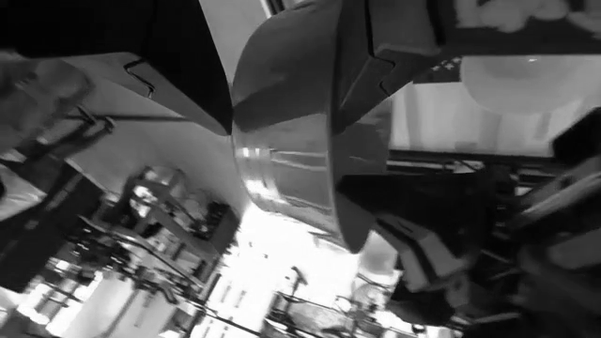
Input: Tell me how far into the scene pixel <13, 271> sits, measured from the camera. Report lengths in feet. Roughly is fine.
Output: Around 12 ft.
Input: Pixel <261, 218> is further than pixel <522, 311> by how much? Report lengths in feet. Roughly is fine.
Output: Around 11 ft.
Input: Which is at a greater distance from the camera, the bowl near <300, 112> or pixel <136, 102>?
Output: Pixel <136, 102>.
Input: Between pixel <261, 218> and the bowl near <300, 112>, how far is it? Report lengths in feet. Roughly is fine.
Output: Around 12 ft.
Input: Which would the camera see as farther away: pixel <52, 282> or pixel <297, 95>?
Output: Pixel <52, 282>.
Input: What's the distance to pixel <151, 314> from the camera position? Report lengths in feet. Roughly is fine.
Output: Around 13 ft.
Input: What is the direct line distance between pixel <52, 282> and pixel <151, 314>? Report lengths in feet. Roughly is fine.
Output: Around 5 ft.
